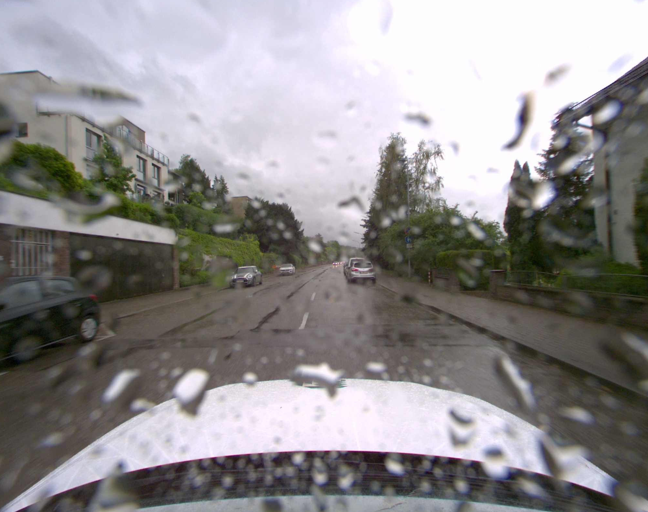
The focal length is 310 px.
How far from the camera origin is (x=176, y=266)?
1905cm

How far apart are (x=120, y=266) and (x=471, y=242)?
19.7 meters

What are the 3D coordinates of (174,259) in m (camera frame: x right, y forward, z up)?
(-9.10, 18.85, -0.24)

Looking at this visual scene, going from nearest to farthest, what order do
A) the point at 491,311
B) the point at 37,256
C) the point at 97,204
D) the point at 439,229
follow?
the point at 491,311 → the point at 37,256 → the point at 97,204 → the point at 439,229

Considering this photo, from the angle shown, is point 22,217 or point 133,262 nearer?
point 22,217

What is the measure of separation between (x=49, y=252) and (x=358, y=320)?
10.7 meters

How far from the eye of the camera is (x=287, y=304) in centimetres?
1090

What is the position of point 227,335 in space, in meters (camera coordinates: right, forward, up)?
(-2.10, 6.69, -1.69)

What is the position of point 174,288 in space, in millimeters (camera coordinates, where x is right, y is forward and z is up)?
(-9067, 18765, -1929)

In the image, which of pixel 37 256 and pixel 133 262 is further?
pixel 133 262

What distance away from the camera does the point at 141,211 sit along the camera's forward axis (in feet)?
56.2

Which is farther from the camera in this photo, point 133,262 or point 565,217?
point 565,217

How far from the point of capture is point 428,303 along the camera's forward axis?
1073 cm

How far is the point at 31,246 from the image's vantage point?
10.3 meters

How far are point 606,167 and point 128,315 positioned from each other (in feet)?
56.6

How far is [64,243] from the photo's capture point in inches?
427

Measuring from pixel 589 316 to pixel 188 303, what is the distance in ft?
42.6

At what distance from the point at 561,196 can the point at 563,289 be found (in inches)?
403

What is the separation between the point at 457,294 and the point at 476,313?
5029mm

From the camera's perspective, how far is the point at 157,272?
1706 centimetres

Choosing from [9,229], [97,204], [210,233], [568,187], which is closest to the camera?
[9,229]

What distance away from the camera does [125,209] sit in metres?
15.0

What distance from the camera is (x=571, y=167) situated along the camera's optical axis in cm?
1540
